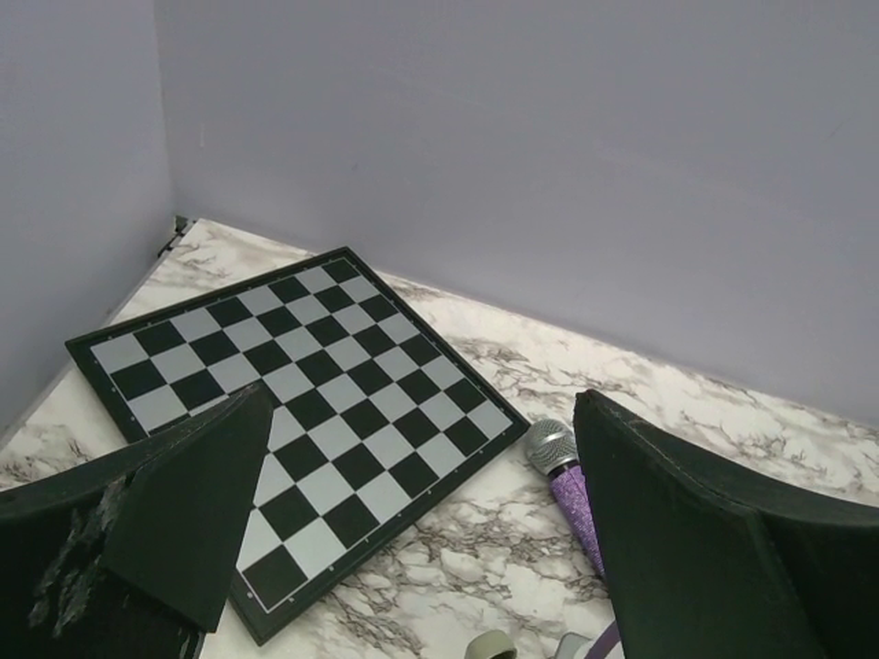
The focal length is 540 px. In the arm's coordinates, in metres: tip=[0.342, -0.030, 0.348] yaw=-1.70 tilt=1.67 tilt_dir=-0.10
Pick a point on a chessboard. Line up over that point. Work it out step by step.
Chessboard: at (317, 398)
Going straight down, the gripper lands: below the image
Error right in the image ≈ -0.030 m
Error up in the image ≈ 0.229 m
Image right, in the arm's axes = (cos(yaw), sin(yaw)) = (cos(-1.70), sin(-1.70)) = (-0.129, -0.992)
Image up, in the arm's axes = (-sin(yaw), cos(yaw)) = (0.992, -0.129)
Move = error right × image right + error up × image up = -0.030 × (-0.129, -0.992) + 0.229 × (0.992, -0.129) = (0.231, 0.000) m
Goal = tip + move = (0.342, -0.030) + (0.231, 0.000) = (0.573, -0.030) m
Distance to move = √(0.231² + 0.000²) = 0.231 m
Lined up already (within 0.02 m)? 0.231 ≥ 0.02, so no
